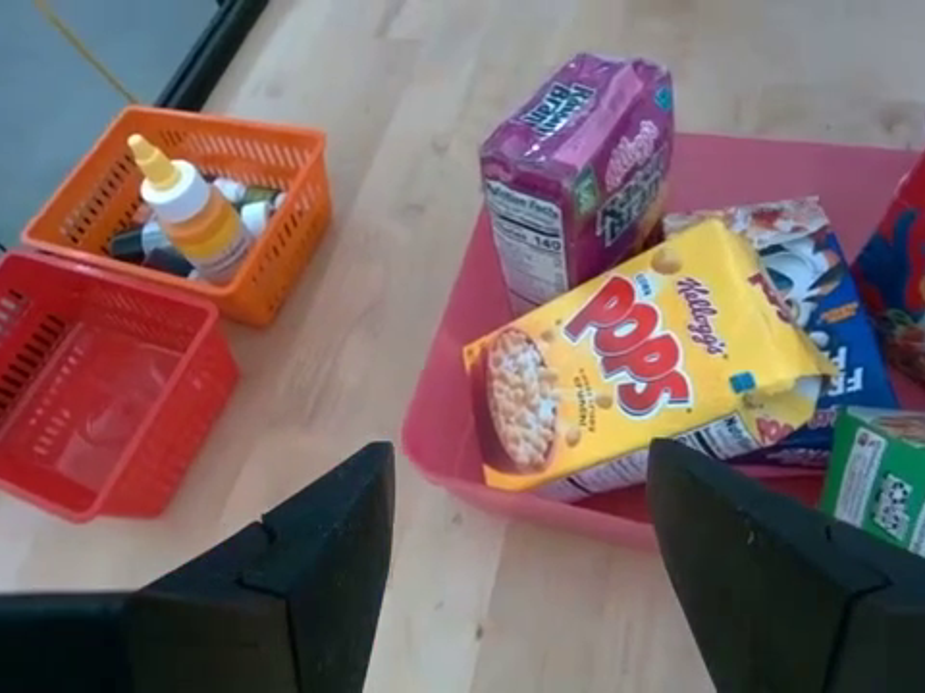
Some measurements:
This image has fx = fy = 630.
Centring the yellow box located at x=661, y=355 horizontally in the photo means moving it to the left.
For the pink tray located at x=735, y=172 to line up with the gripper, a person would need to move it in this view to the left.
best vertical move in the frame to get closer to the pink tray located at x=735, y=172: up
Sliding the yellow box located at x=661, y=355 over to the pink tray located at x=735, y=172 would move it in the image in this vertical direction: up.
